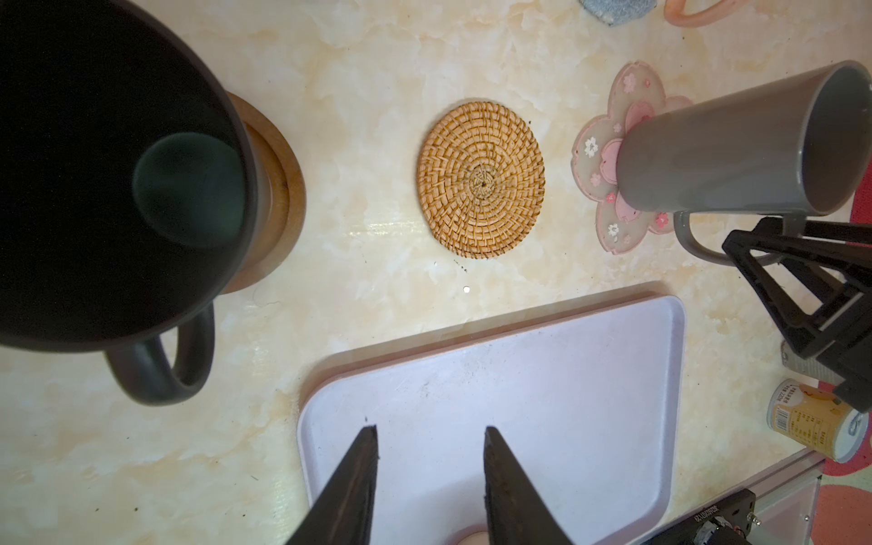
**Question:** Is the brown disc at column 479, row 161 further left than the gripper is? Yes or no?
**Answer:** no

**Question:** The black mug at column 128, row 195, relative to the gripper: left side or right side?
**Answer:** left

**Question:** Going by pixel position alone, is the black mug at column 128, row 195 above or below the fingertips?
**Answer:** above

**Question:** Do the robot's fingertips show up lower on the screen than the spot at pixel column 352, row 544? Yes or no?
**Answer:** no

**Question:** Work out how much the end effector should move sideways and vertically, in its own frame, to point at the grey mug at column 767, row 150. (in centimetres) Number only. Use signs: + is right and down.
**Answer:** 20.0, -6.4

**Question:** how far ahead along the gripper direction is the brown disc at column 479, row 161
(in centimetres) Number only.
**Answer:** 17.4

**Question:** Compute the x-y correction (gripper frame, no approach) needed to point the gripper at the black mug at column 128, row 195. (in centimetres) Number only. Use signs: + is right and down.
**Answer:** -15.2, -4.8

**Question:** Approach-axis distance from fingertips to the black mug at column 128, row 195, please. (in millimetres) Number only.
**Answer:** 95

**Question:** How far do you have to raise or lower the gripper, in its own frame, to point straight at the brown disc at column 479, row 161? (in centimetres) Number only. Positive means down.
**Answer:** -5.1

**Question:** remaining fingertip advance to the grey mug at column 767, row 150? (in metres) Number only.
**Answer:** 0.124

